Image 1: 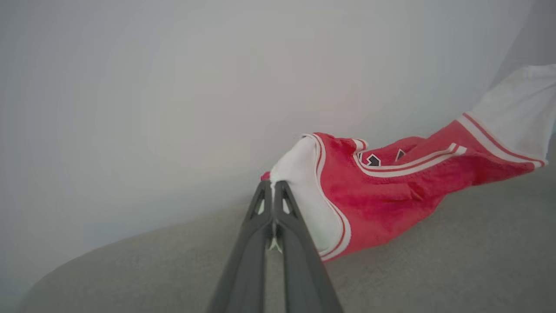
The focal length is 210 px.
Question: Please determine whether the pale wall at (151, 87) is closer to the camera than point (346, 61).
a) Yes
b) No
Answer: a)

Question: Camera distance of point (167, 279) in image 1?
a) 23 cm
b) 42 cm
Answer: a)

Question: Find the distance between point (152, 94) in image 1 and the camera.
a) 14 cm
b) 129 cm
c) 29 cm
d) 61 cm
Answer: c)

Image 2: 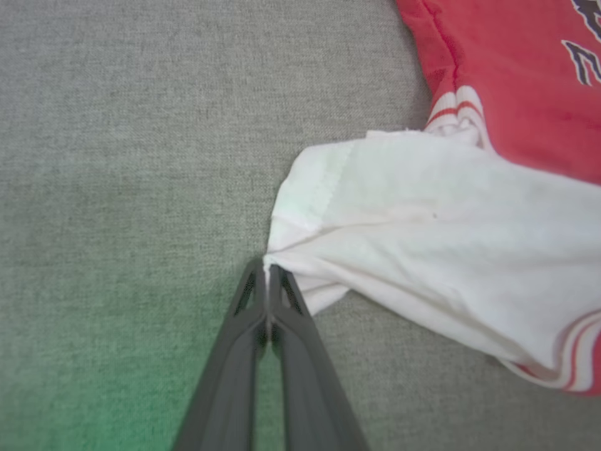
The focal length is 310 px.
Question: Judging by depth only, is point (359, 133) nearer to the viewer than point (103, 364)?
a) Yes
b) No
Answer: b)

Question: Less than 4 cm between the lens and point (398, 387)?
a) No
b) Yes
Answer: a)

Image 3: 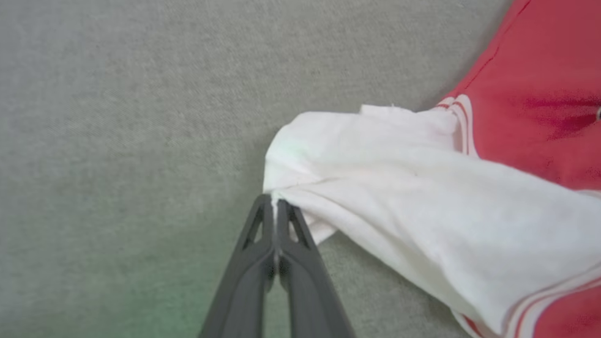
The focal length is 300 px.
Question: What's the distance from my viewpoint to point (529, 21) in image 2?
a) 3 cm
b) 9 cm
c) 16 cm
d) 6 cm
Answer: c)

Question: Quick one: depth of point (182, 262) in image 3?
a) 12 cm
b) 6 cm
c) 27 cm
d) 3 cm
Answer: a)

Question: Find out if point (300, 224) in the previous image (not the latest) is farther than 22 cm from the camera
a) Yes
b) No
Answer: b)

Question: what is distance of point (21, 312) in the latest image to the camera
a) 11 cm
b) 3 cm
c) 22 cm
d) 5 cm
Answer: a)

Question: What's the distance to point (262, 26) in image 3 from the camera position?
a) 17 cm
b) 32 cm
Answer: a)

